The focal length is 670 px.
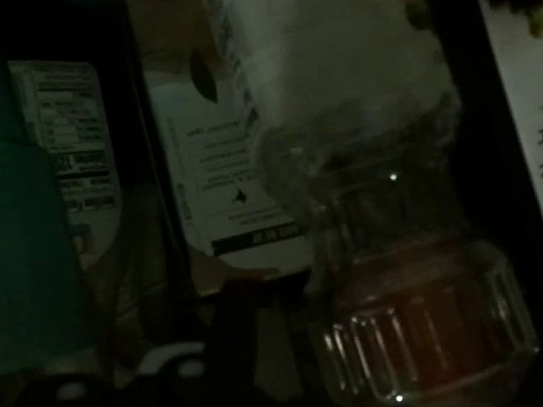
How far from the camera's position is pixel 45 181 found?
0.202 meters

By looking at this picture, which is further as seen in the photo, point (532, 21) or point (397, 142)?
point (532, 21)

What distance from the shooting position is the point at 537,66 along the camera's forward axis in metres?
0.200

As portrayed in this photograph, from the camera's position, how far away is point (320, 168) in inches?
7.09

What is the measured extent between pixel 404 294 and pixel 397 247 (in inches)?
0.52

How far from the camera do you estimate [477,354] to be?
0.553ft

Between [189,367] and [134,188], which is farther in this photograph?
[134,188]

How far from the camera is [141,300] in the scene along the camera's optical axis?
310 millimetres

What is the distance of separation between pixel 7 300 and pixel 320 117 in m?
0.095

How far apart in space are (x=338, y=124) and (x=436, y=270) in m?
0.046

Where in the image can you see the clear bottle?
[322, 37]

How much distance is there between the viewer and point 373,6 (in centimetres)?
17.9

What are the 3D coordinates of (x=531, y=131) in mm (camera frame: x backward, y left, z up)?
(-196, -78, 22)

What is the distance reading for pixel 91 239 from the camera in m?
0.278

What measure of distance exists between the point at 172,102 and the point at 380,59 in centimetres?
11.9

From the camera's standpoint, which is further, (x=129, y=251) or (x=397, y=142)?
(x=129, y=251)

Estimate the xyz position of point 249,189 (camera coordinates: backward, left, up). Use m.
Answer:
(-0.269, 0.009, 0.006)

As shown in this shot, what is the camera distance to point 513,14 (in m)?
0.202
